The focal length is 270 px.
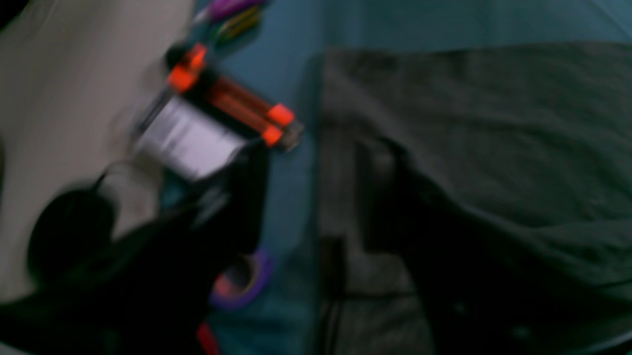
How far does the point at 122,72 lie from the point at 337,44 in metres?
0.229

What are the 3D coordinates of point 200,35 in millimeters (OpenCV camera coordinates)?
(-127, -153, 281)

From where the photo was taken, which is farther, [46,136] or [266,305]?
[46,136]

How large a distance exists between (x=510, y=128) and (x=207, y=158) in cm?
26.5

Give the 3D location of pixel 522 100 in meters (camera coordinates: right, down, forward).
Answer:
(0.177, -0.070, 0.234)

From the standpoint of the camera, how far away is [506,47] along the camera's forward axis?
0.246 meters

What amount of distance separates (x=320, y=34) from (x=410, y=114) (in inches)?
4.78

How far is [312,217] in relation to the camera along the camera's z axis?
0.761 feet

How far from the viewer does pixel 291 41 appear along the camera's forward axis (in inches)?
10.59

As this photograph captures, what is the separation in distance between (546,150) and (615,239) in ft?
0.276

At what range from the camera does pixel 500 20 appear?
252 mm

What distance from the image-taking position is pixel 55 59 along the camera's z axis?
0.974 feet

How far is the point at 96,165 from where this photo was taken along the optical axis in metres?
0.264

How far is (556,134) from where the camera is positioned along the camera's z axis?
0.225m

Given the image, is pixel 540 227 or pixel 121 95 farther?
pixel 121 95

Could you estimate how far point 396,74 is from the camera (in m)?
0.250

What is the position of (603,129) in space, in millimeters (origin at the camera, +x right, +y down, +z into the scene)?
(238, -43, 222)

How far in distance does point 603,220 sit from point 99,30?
20.59 inches

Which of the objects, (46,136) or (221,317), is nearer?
(221,317)

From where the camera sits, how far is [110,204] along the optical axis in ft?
0.824
